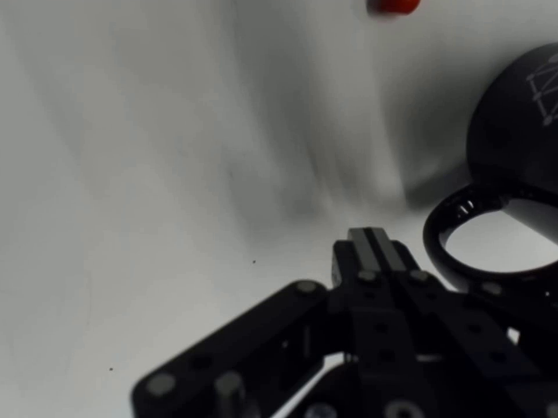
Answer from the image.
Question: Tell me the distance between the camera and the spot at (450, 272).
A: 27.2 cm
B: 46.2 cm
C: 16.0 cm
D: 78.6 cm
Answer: C

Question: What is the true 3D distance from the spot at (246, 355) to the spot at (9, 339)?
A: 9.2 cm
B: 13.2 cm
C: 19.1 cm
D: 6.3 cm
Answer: C

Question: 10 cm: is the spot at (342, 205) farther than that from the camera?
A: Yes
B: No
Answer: A

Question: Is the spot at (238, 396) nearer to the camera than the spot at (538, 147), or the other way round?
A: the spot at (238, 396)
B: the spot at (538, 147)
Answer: A

